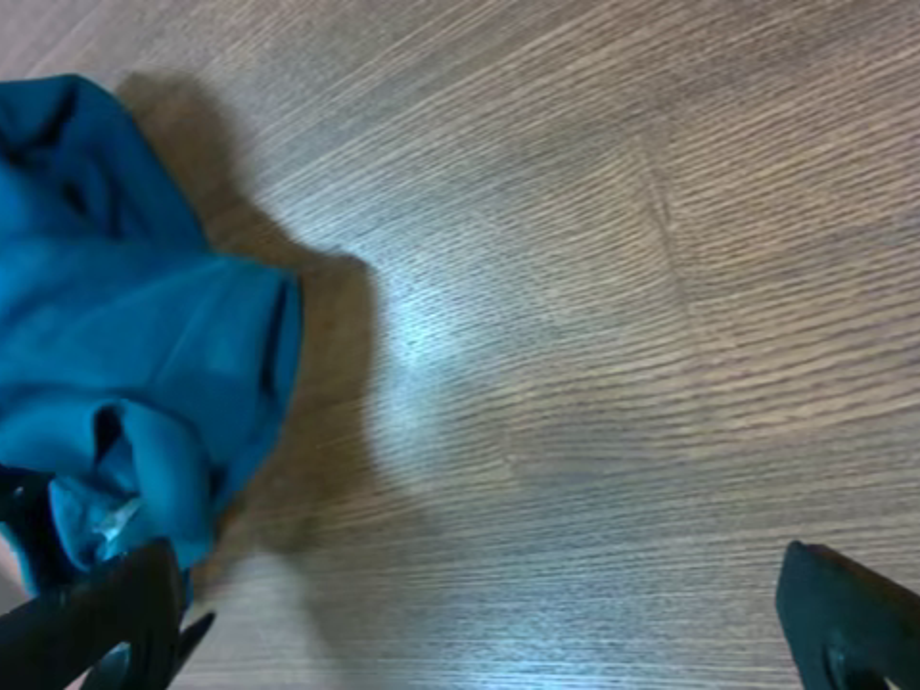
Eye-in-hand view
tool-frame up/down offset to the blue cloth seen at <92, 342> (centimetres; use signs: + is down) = 2.6
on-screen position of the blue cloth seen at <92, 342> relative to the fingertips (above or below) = above
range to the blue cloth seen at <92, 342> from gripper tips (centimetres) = 21.0
